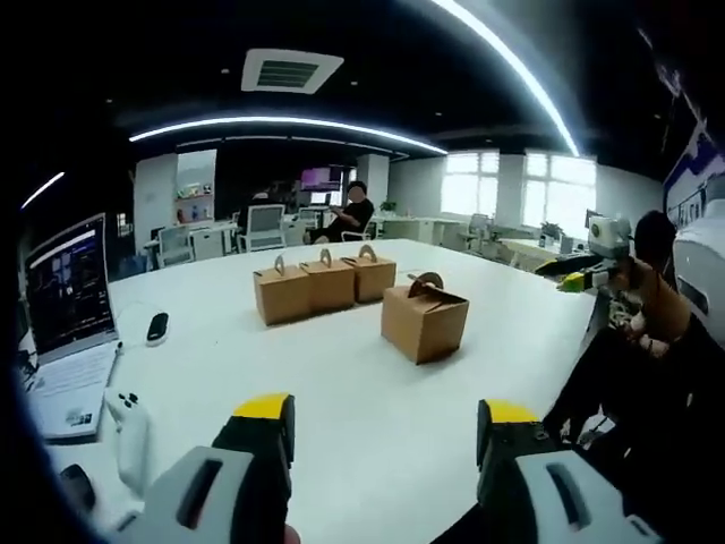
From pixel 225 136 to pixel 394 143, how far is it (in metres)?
3.937

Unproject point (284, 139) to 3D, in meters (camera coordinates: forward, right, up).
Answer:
(4.239, -2.122, 3.372)

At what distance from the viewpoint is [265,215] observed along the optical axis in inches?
92.83

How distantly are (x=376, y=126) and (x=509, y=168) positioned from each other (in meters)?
2.820

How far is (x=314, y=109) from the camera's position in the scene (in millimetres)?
2779

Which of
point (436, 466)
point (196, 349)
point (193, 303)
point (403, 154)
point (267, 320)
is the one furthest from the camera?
point (403, 154)

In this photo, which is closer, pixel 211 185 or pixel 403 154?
pixel 211 185

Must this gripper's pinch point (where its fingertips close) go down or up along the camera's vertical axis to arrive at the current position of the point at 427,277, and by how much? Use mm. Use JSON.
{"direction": "up", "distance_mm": 72}

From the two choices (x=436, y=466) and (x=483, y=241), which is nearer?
(x=436, y=466)

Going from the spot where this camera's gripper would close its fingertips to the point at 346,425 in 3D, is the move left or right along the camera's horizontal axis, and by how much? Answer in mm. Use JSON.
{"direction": "left", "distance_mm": 33}

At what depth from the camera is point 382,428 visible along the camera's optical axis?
0.725ft

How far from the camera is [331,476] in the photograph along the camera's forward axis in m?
0.162

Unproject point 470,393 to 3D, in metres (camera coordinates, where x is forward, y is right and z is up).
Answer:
(0.270, 0.115, -0.130)

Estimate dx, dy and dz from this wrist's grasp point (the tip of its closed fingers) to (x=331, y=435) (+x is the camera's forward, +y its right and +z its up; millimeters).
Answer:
(83, -47, -95)

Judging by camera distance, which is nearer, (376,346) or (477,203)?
(376,346)

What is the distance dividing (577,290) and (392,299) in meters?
0.285

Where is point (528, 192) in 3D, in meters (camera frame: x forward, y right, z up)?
(3.827, 2.969, 1.992)

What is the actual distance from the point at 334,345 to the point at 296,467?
21.5 cm

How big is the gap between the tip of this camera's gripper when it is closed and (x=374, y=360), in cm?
21.8

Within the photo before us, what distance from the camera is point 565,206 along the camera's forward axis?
330.6 centimetres

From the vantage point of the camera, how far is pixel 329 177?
10.026 feet

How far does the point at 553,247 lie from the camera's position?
2.180 m

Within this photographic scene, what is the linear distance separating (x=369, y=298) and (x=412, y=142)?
4.998m

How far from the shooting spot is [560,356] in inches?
13.00

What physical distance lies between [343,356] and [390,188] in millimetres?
6945

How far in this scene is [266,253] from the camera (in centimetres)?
100.1

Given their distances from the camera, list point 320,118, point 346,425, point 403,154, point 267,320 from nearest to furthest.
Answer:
point 346,425 → point 267,320 → point 320,118 → point 403,154
